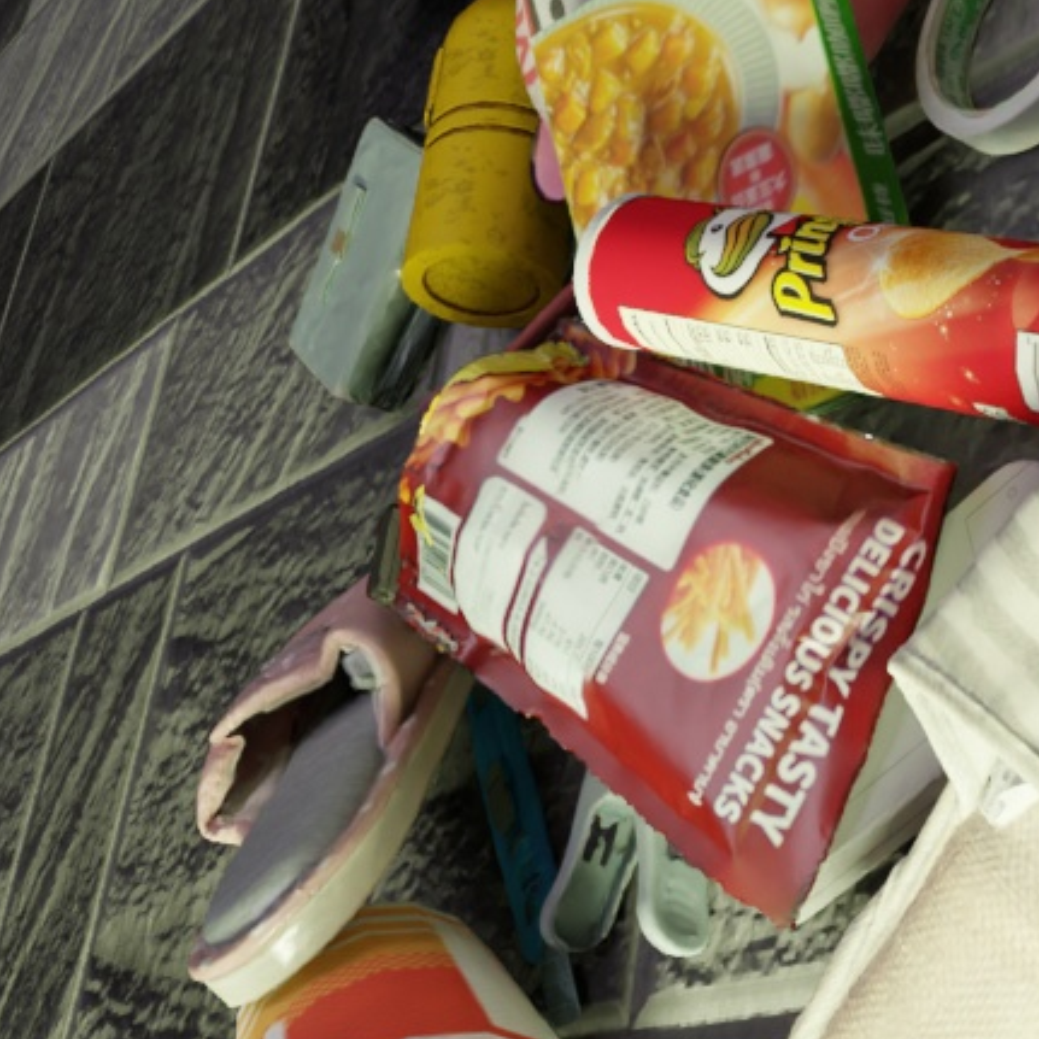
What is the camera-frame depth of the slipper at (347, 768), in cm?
80.8
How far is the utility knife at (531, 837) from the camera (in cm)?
79.3
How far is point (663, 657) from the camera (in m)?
0.655
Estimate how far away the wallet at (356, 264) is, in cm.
107.0
